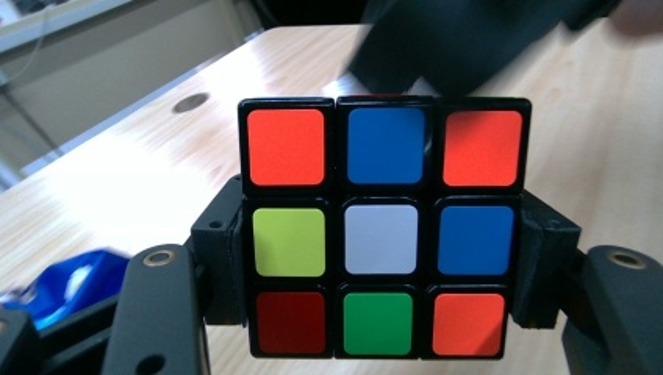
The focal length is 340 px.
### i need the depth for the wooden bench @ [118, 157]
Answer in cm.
~37.5 centimeters

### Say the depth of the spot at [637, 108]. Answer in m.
~0.233 meters

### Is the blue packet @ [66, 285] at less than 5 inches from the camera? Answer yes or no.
no

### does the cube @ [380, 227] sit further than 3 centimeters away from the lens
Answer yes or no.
yes

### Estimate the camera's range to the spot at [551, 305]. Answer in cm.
~7.3 centimeters

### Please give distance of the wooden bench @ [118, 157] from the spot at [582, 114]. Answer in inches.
~17.3 inches

